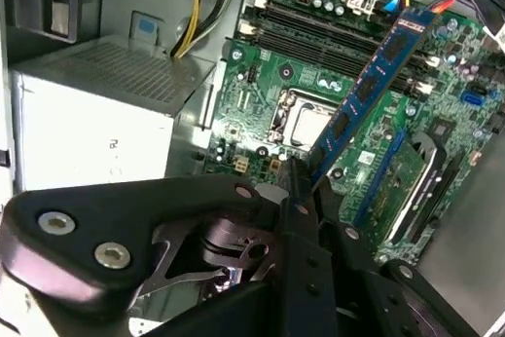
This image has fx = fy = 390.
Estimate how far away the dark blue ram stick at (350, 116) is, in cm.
13.6
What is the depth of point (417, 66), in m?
0.307
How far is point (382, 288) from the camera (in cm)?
9.6
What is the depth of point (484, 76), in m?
0.312
